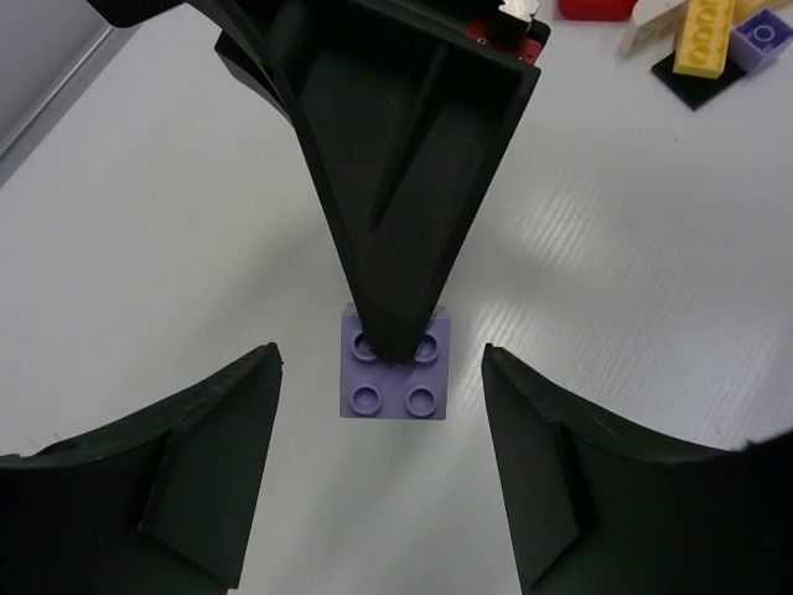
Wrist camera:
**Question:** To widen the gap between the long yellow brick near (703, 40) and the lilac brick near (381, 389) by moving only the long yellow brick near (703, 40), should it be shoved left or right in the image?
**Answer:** right

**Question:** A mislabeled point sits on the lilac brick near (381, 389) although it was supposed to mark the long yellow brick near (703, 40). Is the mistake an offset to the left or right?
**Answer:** left

